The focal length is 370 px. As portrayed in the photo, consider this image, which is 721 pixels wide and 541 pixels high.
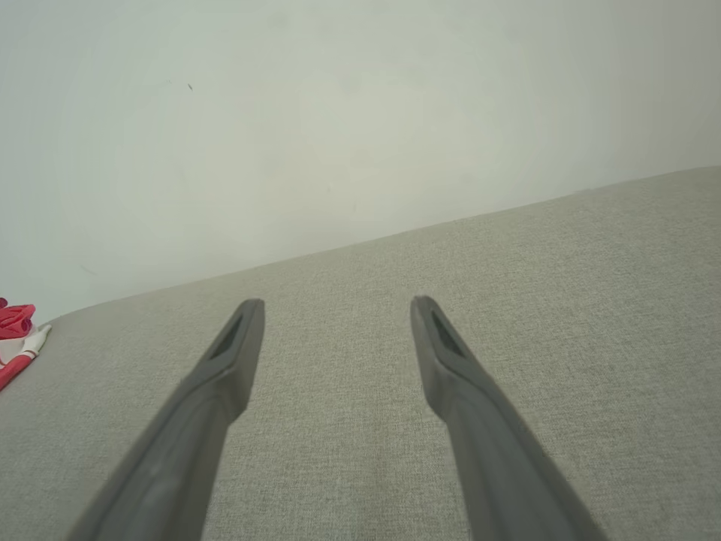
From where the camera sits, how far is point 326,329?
0.308 m

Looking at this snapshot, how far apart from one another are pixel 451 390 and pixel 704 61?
0.653 meters

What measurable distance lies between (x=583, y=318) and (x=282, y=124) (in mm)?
503

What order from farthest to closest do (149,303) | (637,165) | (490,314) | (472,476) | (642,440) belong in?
(637,165) > (149,303) > (490,314) > (642,440) > (472,476)

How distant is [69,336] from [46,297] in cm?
45.0

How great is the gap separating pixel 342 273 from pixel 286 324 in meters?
0.092

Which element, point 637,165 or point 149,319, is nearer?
point 149,319

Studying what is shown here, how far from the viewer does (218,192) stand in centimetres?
64.4

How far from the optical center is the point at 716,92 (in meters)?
0.491

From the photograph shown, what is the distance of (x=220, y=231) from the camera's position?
2.220 ft

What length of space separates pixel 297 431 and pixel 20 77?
76.9cm

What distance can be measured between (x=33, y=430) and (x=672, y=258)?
0.550m

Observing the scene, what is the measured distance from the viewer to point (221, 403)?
0.258 feet

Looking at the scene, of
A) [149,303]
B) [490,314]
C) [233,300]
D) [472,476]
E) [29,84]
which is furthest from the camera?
[29,84]

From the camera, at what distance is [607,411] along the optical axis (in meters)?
0.185

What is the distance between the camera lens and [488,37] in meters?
0.503

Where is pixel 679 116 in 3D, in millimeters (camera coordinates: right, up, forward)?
(436, 210, 511)

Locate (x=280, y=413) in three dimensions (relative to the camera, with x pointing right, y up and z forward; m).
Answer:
(-0.054, -0.098, 0.242)

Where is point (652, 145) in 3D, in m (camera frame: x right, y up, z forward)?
(0.414, 0.177, 0.532)

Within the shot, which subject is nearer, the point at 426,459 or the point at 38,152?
the point at 426,459

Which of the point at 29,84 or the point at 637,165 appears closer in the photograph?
the point at 637,165

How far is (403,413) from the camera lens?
21.7 cm

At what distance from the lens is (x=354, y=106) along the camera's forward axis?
560mm
